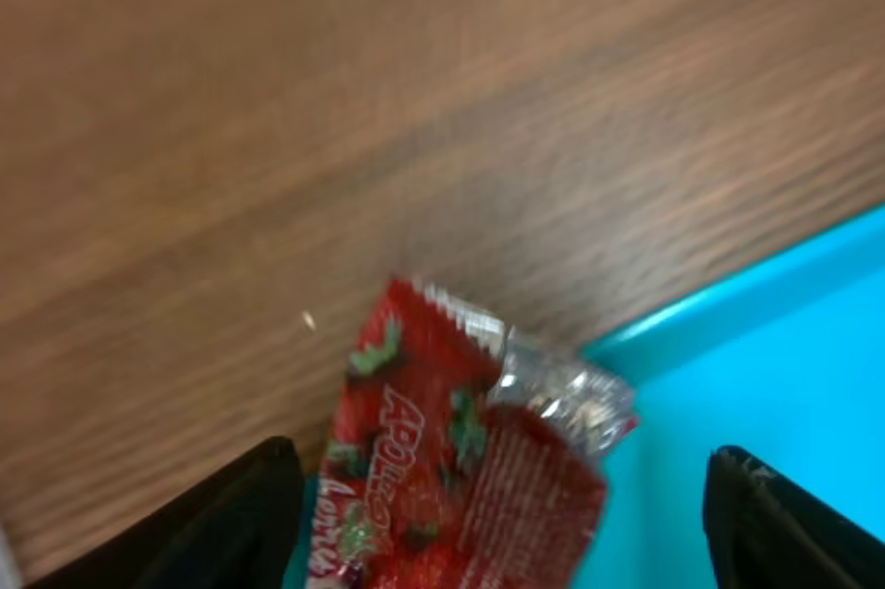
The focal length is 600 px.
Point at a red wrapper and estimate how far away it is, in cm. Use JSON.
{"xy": [460, 499], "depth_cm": 11.7}
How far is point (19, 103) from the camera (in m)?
0.18
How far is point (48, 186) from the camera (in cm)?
17.4
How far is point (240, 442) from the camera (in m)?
0.16
